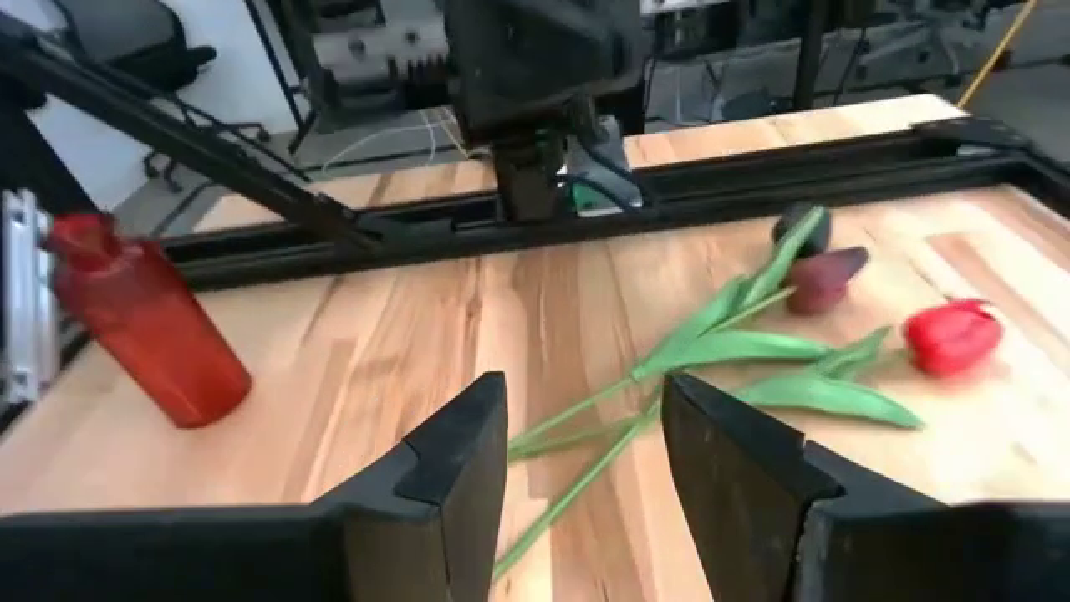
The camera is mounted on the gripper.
Question: Which is farther out, the bright red tulip seen at x=953, y=335 or the maroon tulip seen at x=830, y=275?
Answer: The maroon tulip

Question: How broad is the red vase seen at x=144, y=318 in metres?
Answer: 0.054m

Question: Longest visible extent of the red vase seen at x=144, y=318 in metres?
Answer: 0.139m

Question: Compute the norm of the vector from the bright red tulip seen at x=953, y=335 to the red vase seen at x=144, y=318. [metres]
Answer: 0.427m

Question: What is the distance between the camera and the red vase seen at x=144, y=318 in metres?
Answer: 0.291m

